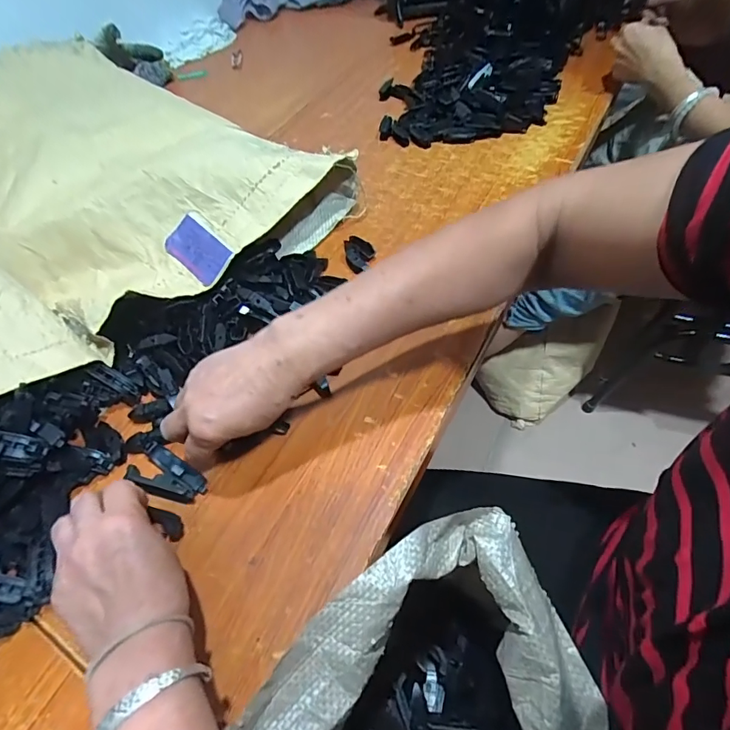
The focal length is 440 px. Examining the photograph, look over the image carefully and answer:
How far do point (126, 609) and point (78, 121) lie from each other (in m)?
0.622

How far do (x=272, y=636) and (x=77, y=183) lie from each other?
58.8 centimetres

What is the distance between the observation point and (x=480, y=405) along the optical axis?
103.2 cm

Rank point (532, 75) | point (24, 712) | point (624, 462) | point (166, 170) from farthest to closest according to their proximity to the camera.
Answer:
point (624, 462), point (532, 75), point (166, 170), point (24, 712)

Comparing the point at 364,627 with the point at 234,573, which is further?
the point at 234,573

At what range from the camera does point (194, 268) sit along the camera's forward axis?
539 millimetres

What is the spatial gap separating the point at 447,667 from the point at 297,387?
0.295 meters

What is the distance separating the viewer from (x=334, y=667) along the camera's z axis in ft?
0.965

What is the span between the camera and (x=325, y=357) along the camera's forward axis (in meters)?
0.334

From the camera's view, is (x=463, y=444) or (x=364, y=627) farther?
(x=463, y=444)

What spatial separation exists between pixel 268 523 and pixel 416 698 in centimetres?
20.3

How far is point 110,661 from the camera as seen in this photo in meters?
0.259

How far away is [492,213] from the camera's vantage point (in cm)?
32.7

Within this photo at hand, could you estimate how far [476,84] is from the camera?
704 mm

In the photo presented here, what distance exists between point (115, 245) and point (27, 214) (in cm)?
10.7

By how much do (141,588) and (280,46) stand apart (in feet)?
3.673

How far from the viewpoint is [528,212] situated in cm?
31.4

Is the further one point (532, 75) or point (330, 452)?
point (532, 75)

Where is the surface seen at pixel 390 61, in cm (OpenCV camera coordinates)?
(4.8, -58.0, 84.8)

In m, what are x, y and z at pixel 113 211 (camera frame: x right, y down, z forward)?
(-0.304, -0.187, 0.538)

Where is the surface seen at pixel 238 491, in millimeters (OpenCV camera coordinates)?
(-114, 114, 400)

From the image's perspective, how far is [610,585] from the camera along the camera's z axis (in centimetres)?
34.2

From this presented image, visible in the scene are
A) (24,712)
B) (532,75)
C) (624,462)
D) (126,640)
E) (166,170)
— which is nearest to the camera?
(126,640)
